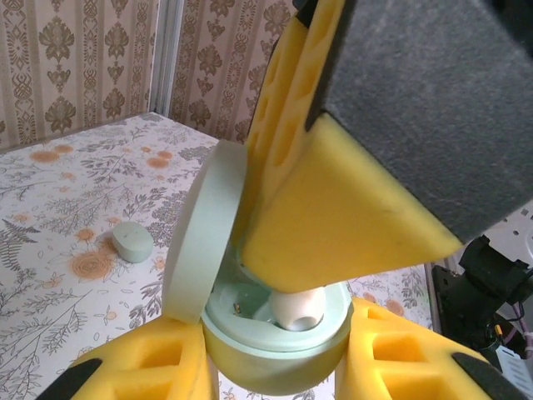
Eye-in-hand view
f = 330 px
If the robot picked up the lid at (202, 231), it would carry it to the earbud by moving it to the right in the frame.
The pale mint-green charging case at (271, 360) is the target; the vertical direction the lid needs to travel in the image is down.
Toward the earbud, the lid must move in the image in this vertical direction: down.
